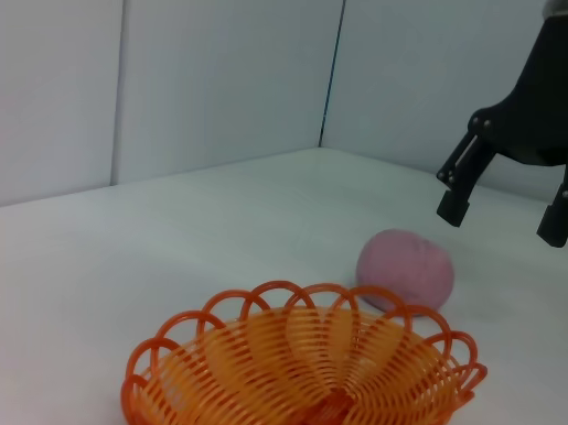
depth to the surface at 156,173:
670mm
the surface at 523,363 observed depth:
424mm
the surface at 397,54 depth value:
900mm
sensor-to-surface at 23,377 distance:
332mm
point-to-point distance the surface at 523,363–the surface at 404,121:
537mm
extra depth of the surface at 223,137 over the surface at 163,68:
117mm
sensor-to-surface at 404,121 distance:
914mm
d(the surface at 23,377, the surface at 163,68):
367mm
